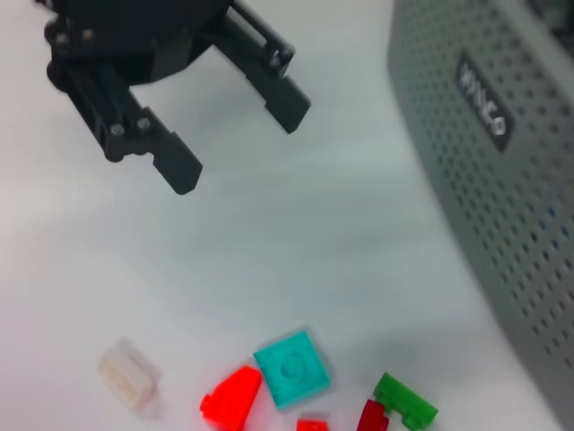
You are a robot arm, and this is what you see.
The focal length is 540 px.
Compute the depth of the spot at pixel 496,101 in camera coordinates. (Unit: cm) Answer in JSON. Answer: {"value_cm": 24.8}
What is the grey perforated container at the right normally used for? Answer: Storing or carrying items
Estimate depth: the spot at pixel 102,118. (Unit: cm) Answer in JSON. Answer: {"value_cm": 19.5}
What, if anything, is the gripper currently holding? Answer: Nothing
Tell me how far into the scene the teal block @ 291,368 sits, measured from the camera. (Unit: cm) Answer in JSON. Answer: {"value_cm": 28.5}
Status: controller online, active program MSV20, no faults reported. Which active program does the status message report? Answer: MSV20
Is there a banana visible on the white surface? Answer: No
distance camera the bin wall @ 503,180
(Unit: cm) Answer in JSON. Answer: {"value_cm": 25.9}
